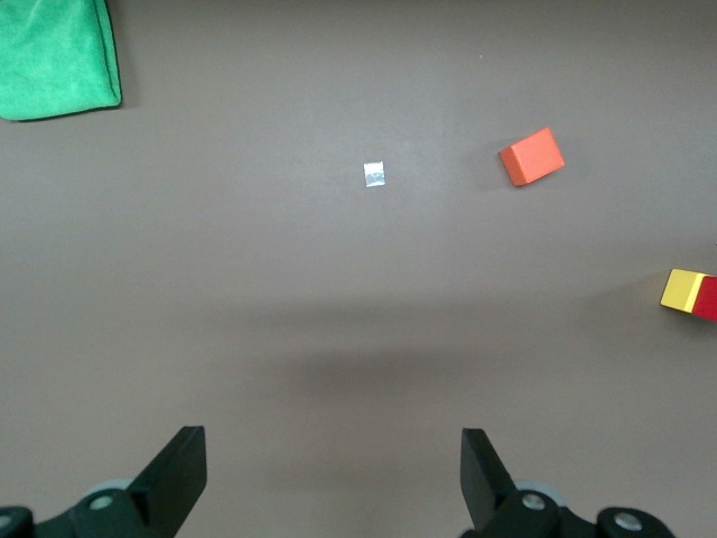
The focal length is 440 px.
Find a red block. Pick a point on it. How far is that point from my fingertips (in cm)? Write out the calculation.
Where the fingertips would meet: at (334, 438), depth ≈ 16.4 cm
Red block: at (533, 156), depth ≈ 51.9 cm
Ahead = object depth − fingertip depth = 51.9 − 16.4 = 35.5 cm
Right of the fingertips ≈ 21.7 cm
Down from the fingertips ≈ -20.3 cm
Straight-line distance = √(ahead² + right² + down²) = √(35.5² + 21.7² + (-20.3)²) = 46.3 cm
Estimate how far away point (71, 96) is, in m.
0.538
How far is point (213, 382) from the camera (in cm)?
60.3
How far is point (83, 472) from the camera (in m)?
0.625
